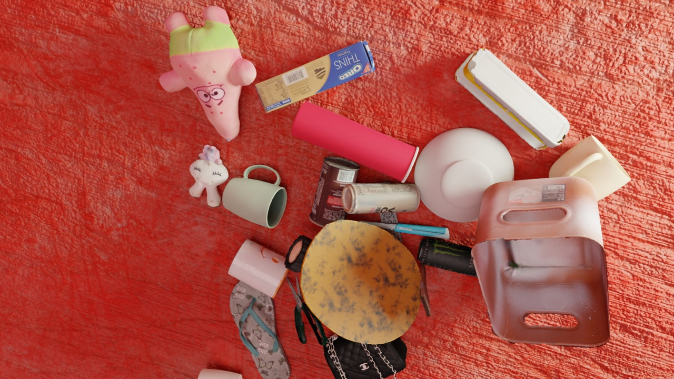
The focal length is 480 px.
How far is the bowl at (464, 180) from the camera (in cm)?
85.9
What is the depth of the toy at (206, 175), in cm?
95.0
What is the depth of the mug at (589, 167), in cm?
80.1
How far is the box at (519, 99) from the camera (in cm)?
81.6
